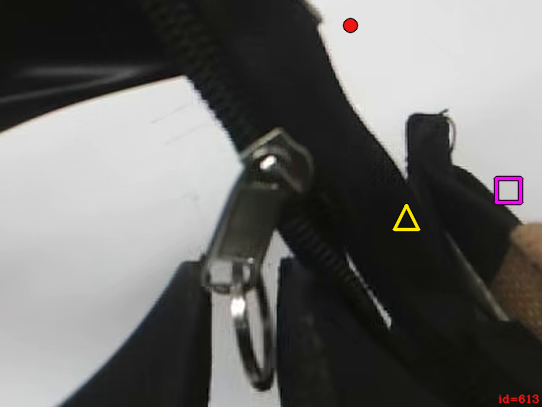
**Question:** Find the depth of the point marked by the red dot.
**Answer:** 419 millimetres

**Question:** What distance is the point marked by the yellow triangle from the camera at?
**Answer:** 119 millimetres

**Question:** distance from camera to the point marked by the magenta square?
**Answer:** 327 millimetres

